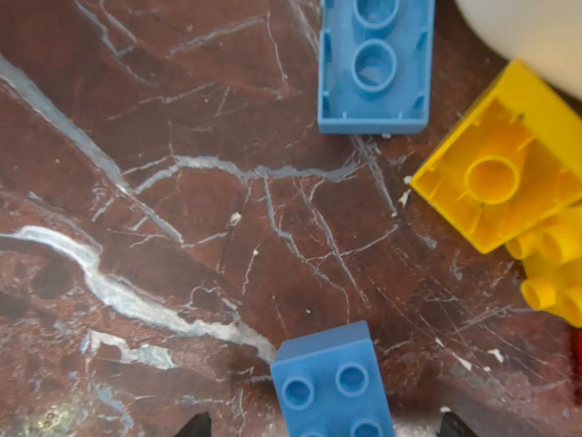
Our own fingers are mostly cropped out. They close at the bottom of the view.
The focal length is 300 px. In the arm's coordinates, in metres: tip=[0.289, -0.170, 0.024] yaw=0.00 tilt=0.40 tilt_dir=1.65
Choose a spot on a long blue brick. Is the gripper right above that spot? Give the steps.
Long blue brick: pixel (342, 425)
Where the gripper would land: (322, 430)
Offset right in the image ≈ 0.006 m
Offset up in the image ≈ 0.007 m
Image right, in the arm's axes = (cos(yaw), sin(yaw)) = (cos(0.00), sin(0.00)) = (1.000, 0.000)
Image up, in the arm's axes = (-sin(yaw), cos(yaw)) = (0.000, 1.000)
Move = offset right × image right + offset up × image up = 0.006 × (1.000, 0.000) + 0.007 × (0.000, 1.000) = (0.006, 0.007) m
Target = tip + move = (0.289, -0.170) + (0.006, 0.007) = (0.295, -0.163) m
Length of the move = √(0.006² + 0.007²) = 0.009 m
Lined up (within 0.02 m)? 0.009 < 0.02, so yes
